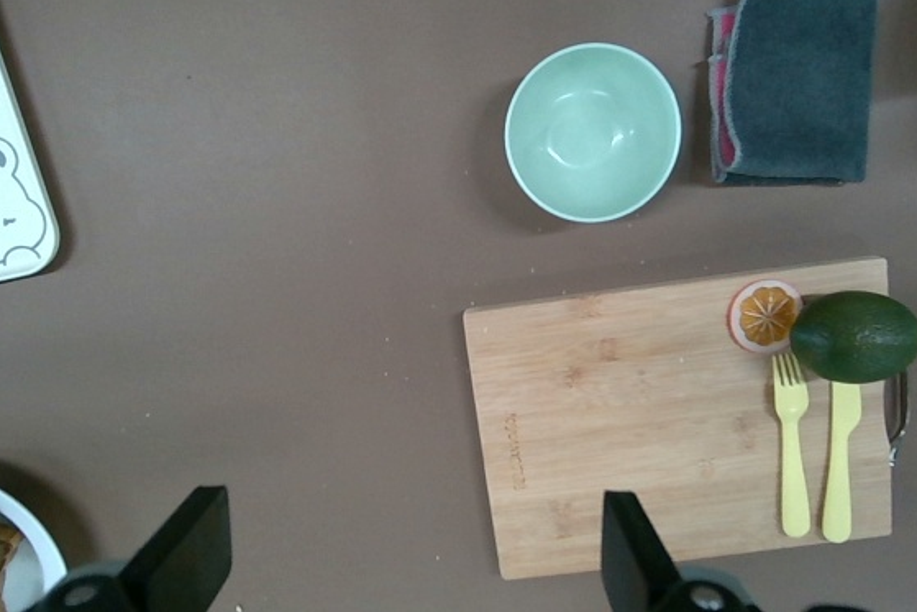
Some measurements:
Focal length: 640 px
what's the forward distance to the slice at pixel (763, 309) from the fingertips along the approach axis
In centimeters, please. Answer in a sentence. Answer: To be level with the slice at pixel (763, 309), the gripper must still advance 32.3 centimeters.
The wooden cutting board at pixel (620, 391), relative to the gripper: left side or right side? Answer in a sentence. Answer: The wooden cutting board at pixel (620, 391) is positioned to the gripper's right.
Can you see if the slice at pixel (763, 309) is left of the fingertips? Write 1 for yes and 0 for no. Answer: 0
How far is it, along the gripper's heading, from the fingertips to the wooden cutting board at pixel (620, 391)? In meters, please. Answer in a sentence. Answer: For the fingertips to be even with the wooden cutting board at pixel (620, 391), the arm must advance 0.335 meters.
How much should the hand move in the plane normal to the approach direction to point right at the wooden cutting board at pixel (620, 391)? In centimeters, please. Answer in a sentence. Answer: Move the gripper 14.0 centimeters to the right and 7.2 centimeters down.
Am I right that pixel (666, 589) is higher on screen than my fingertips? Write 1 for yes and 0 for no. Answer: 0.
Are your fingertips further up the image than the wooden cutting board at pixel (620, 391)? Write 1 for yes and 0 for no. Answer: 0.
